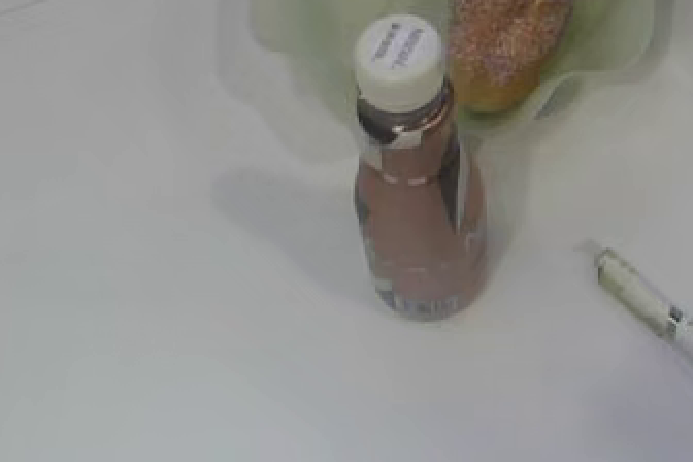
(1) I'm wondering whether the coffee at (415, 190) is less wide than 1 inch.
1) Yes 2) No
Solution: 2
